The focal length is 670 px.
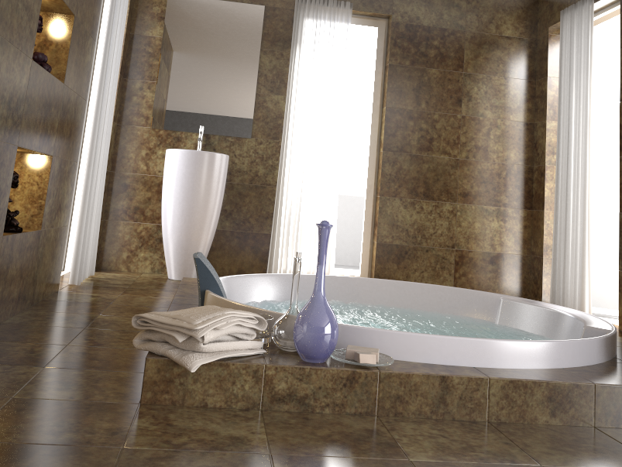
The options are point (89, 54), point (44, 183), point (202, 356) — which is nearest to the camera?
point (202, 356)

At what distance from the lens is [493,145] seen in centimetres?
544

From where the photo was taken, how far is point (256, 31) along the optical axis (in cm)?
512

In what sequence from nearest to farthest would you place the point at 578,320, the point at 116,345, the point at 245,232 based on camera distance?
the point at 116,345 < the point at 578,320 < the point at 245,232

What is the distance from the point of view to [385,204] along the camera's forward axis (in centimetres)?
533

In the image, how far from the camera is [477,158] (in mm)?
5423

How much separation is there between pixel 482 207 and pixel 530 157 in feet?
1.93

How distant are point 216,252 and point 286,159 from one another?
0.87 meters

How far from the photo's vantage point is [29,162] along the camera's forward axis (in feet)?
10.7

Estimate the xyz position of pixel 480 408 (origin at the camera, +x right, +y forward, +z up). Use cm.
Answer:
(50, 212, -50)

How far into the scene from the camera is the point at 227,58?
510cm

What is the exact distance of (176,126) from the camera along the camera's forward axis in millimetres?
5079

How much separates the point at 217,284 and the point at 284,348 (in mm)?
702

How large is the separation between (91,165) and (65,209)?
0.38 metres

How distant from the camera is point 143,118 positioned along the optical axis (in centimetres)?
505

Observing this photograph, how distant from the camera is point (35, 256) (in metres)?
3.25

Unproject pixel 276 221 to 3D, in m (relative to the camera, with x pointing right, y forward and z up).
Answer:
(-0.26, 5.17, 0.10)

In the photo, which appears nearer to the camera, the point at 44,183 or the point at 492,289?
the point at 44,183

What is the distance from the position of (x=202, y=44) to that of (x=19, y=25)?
2723 mm

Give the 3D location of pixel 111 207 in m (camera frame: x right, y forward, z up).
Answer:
(-1.48, 5.05, 0.20)

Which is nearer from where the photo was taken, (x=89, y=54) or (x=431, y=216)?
(x=89, y=54)

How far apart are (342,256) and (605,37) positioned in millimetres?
3870

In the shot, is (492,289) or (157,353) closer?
(157,353)
